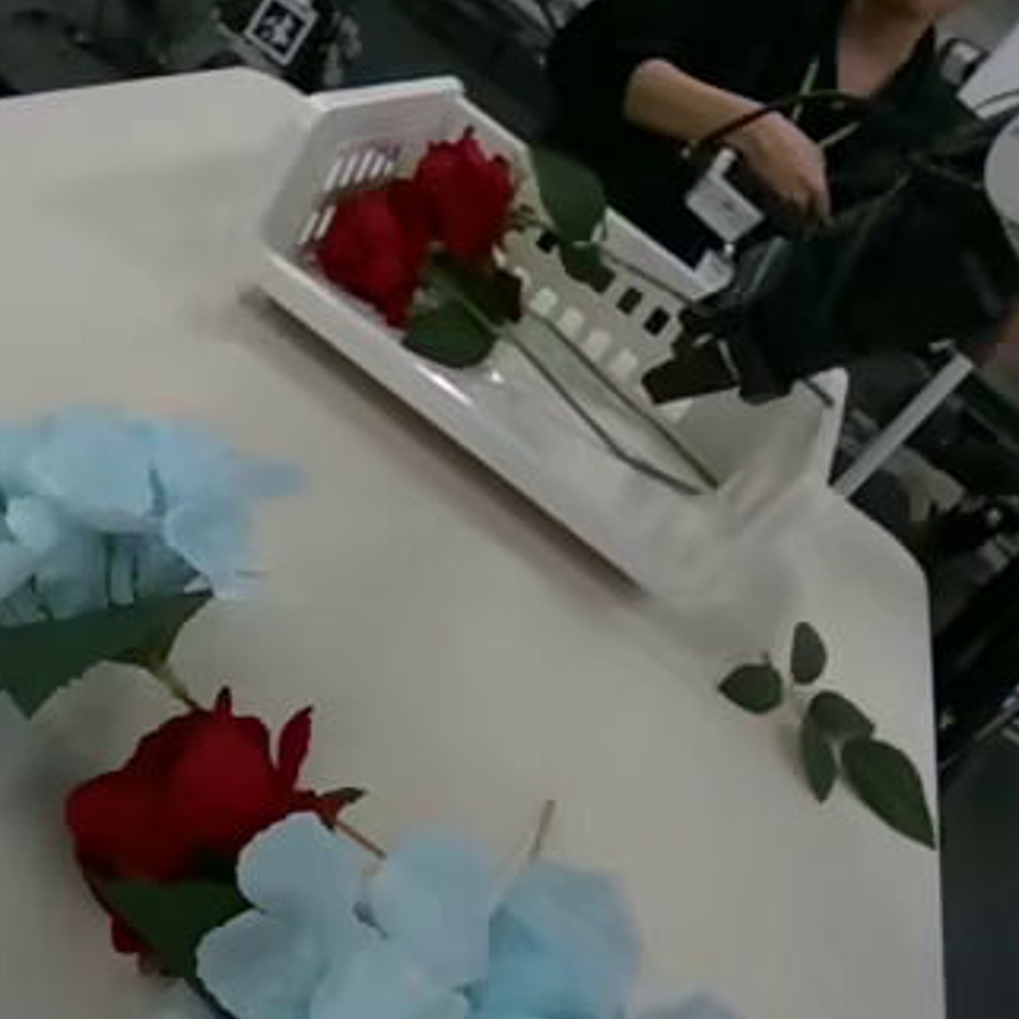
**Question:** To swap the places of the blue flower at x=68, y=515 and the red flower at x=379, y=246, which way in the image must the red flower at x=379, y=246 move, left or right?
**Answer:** left

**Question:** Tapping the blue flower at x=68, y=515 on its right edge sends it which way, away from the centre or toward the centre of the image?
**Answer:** away from the centre

